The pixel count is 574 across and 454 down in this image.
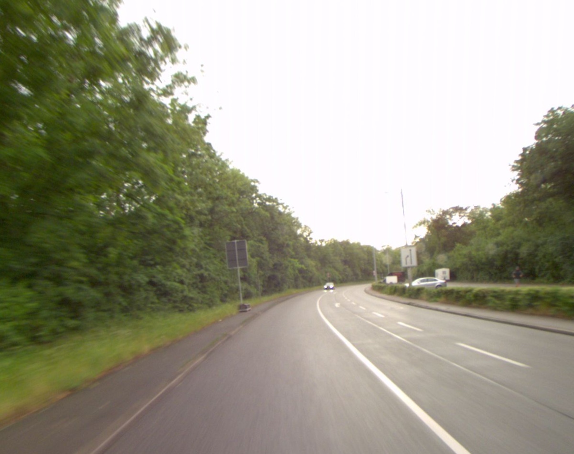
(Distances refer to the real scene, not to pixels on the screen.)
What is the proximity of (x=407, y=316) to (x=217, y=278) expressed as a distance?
13092mm

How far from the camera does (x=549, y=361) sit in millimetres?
8433

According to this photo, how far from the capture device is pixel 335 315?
70.7ft

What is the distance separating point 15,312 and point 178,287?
39.6 feet

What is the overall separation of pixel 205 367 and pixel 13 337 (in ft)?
14.0

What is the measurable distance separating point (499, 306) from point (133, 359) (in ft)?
50.9

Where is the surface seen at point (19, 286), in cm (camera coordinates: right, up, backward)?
(-652, -147, -1036)

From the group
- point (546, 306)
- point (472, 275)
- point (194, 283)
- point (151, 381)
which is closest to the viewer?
point (151, 381)

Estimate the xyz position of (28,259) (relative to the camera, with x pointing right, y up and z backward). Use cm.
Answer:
(-700, -92, -1161)

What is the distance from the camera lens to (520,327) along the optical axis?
13.6 m

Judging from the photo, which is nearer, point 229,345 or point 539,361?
point 539,361

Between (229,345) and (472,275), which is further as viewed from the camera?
(472,275)

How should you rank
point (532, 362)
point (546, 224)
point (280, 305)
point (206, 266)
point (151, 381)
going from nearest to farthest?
point (151, 381) < point (532, 362) < point (206, 266) < point (280, 305) < point (546, 224)

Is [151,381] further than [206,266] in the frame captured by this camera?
No

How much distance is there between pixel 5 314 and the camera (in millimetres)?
9265

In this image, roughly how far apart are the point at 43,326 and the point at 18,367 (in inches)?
90.9

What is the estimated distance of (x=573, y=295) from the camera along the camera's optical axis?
13.5 m

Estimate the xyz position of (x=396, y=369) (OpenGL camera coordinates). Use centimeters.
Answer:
(206, -271, -803)

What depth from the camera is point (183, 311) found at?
77.9 feet

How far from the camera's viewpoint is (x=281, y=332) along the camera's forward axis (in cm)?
1472

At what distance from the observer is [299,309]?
26997 mm

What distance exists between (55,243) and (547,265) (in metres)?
49.7

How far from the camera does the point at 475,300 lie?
21077mm
